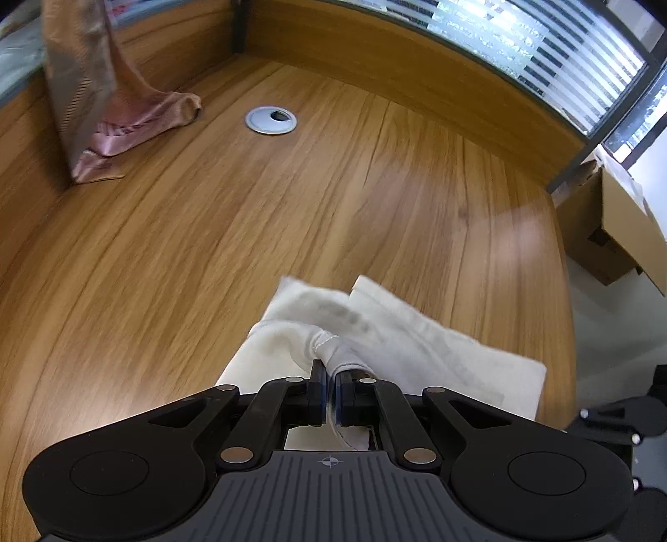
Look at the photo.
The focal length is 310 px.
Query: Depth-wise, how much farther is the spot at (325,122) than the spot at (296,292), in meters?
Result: 0.113 meters
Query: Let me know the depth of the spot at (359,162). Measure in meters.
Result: 0.310 meters
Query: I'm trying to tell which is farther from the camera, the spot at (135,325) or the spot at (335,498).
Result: The spot at (135,325)
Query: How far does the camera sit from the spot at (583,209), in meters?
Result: 0.418 meters
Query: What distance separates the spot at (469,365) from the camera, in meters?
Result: 0.226 meters
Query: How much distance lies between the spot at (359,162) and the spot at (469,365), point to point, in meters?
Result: 0.227 meters
